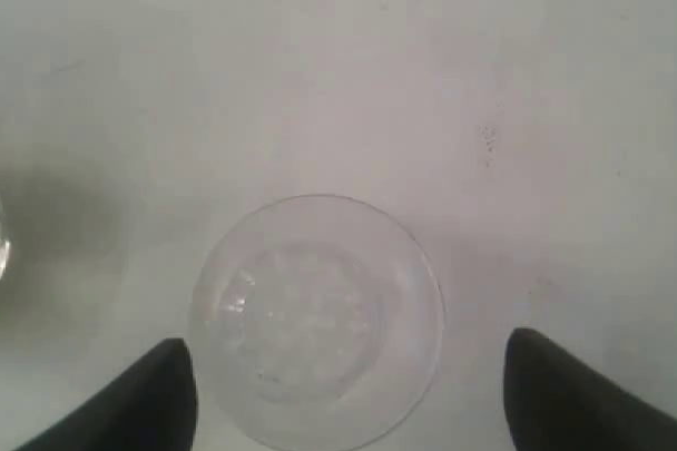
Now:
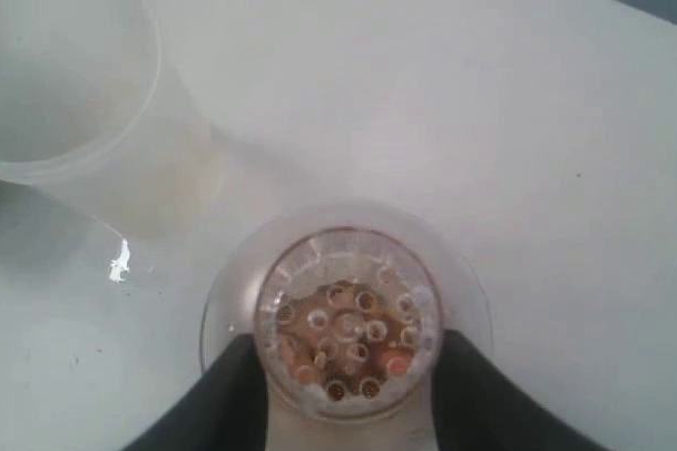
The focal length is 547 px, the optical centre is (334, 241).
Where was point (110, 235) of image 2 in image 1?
out of view
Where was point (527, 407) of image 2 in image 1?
on the gripper
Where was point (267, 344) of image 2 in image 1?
moved
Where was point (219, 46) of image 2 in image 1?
out of view
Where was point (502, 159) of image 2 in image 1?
out of view
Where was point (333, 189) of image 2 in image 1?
out of view
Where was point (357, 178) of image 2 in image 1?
out of view
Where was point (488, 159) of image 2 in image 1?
out of view
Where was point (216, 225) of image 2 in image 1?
out of view
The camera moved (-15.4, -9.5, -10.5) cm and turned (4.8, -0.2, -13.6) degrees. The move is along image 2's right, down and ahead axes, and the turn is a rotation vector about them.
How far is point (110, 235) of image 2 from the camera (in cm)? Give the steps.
In image 1: out of view, so can't triangulate
Depth ≈ 34.7 cm
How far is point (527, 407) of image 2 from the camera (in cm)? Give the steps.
In image 1: it moves with the camera, so can't triangulate
Depth ≈ 8.6 cm
